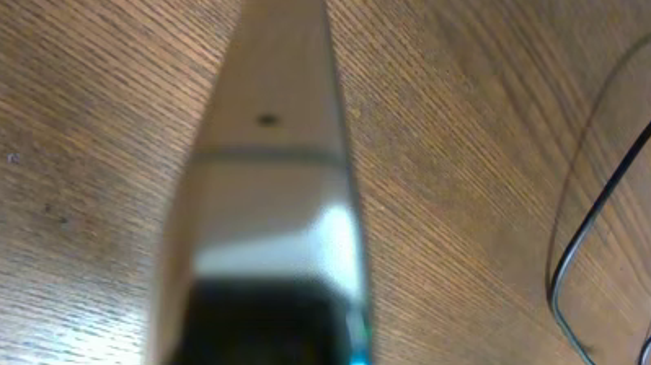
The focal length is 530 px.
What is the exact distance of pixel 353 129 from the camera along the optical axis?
0.643ft

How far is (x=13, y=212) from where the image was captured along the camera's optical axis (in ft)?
0.445

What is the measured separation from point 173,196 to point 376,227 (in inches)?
3.55

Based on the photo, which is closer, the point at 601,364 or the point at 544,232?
the point at 544,232

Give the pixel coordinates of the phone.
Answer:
[263,228]

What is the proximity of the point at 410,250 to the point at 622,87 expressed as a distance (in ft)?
0.528

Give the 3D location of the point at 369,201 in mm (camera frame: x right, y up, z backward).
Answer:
(17, -8, -213)

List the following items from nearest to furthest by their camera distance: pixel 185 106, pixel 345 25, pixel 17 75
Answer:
pixel 17 75 < pixel 185 106 < pixel 345 25

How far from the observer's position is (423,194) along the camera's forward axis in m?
0.231

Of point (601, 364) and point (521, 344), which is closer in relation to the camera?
point (521, 344)

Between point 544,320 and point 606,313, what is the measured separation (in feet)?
0.288

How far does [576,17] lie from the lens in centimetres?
25.6

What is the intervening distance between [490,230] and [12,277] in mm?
214

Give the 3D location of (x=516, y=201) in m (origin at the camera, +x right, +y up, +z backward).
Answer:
(0.097, -0.010, -0.275)

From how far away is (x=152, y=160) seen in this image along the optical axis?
154mm

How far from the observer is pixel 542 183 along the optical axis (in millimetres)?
284

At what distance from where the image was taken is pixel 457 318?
0.280 metres

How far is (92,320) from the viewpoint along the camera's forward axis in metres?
0.158
